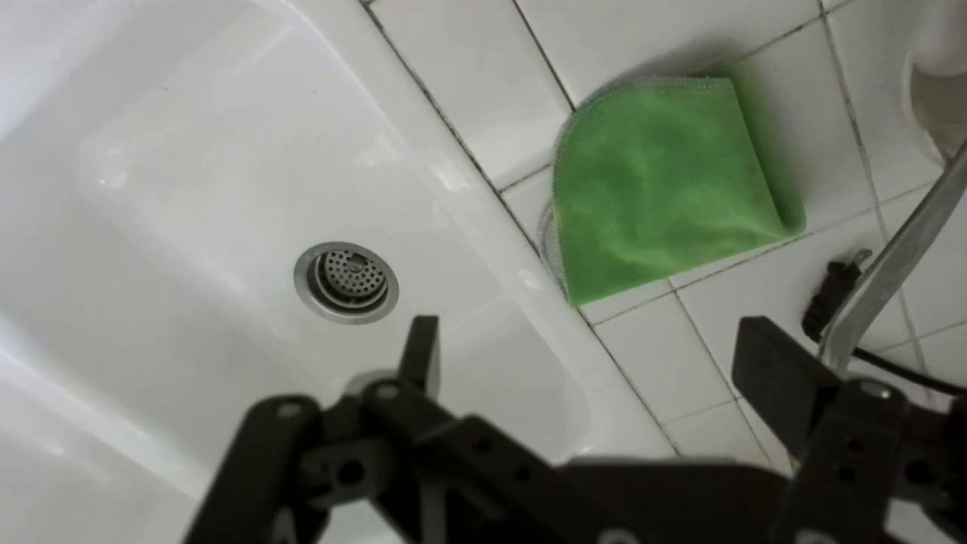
Q1. Which sits in front relative to the camera, the white sink or the folded green cloth?
A1. the folded green cloth

Q2. For the folded green cloth, is its width over 260 millimeters? (yes/no)
A2. no

